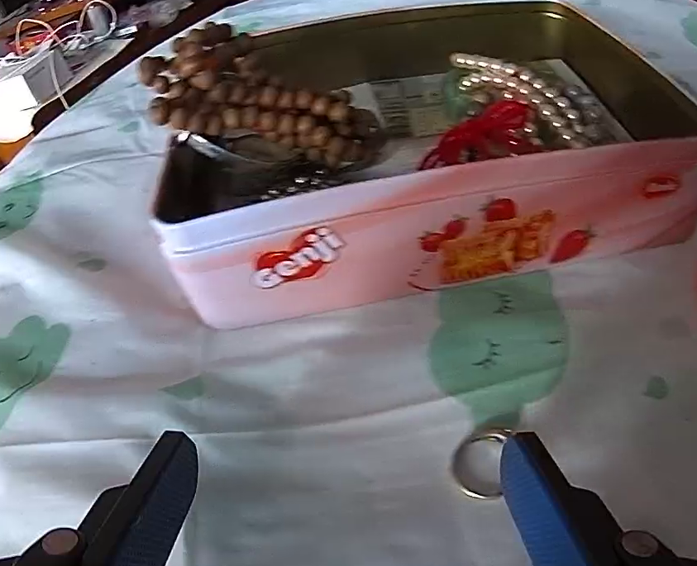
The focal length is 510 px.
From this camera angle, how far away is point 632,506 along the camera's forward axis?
4.27 inches

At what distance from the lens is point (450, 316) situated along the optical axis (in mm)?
162

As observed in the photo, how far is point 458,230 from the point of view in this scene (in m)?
0.15

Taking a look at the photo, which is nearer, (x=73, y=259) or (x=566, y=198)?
(x=566, y=198)

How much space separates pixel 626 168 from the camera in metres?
0.14

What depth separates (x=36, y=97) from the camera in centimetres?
86.0

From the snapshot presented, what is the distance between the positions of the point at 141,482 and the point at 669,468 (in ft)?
0.43

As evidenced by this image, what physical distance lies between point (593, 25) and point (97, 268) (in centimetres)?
25.7

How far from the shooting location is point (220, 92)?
0.16 metres

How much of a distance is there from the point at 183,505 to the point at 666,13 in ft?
1.44

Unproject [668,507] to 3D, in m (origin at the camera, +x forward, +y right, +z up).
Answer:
(0.105, 0.085, -0.058)

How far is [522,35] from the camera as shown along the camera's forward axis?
25.2 cm

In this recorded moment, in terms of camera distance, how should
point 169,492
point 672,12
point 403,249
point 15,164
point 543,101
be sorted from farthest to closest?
point 672,12 → point 15,164 → point 543,101 → point 403,249 → point 169,492

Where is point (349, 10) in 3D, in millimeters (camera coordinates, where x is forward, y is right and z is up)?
(357, 1, 213)

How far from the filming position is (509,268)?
0.549 ft

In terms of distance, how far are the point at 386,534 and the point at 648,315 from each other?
0.11 m

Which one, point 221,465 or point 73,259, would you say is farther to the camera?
point 73,259
